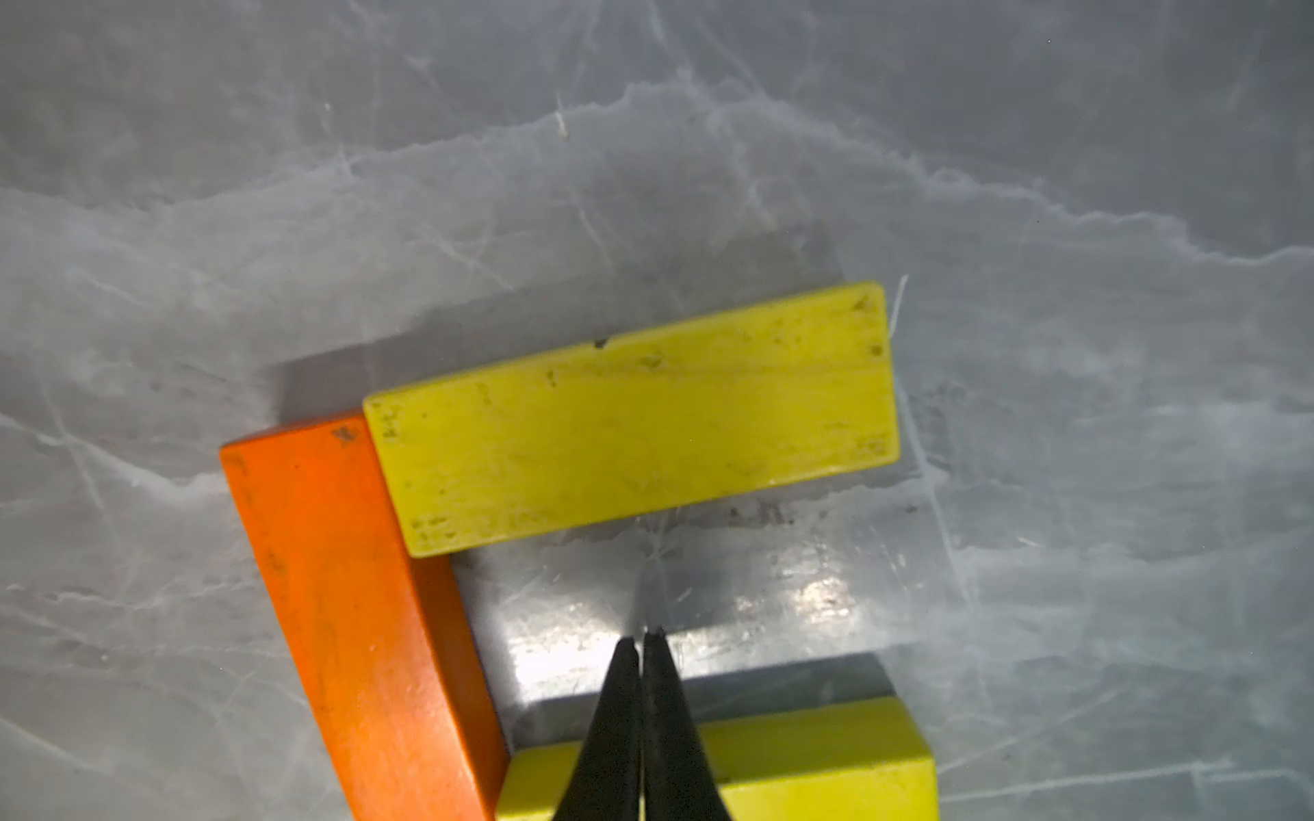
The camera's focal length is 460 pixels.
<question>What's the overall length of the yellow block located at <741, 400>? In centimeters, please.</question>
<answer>8.9 centimetres</answer>
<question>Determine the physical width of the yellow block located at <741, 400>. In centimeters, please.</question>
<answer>2.9 centimetres</answer>
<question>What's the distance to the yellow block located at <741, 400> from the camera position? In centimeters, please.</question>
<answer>7.8 centimetres</answer>
